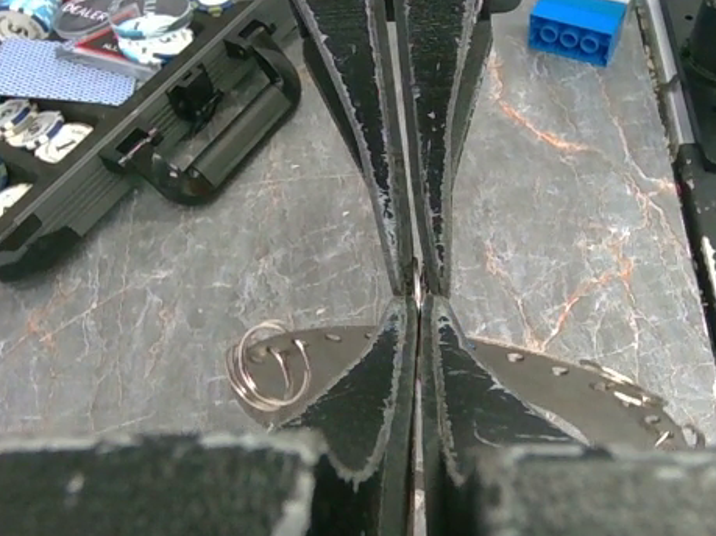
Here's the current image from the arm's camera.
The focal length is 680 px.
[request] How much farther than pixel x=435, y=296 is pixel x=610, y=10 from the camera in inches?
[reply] 12.9 inches.
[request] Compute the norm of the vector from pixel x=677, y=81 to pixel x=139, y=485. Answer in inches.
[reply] 20.4 inches.
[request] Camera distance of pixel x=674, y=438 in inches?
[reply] 13.2 inches.
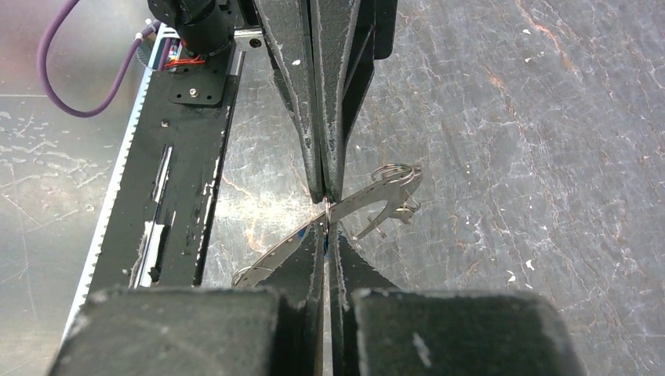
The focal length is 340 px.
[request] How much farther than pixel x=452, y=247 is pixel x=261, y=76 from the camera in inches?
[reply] 3.2 inches.
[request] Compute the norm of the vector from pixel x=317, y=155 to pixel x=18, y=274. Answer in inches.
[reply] 17.0 inches.
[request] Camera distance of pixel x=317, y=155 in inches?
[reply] 5.0 inches.
